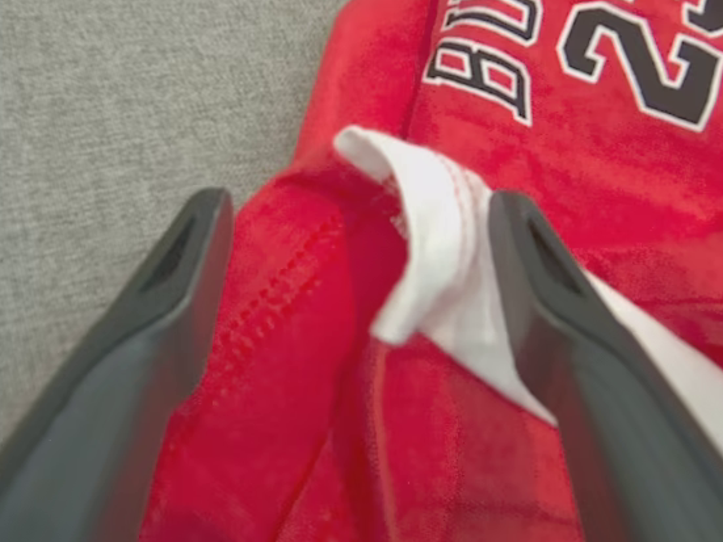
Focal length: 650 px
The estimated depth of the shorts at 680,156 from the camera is 12.3 centimeters.
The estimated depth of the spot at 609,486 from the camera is 7.0 centimeters.
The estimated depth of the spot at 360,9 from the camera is 13.0 centimeters.
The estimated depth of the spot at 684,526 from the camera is 6.4 centimeters.
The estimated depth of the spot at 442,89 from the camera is 11.8 centimeters.
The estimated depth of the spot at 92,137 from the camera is 11.8 centimeters.
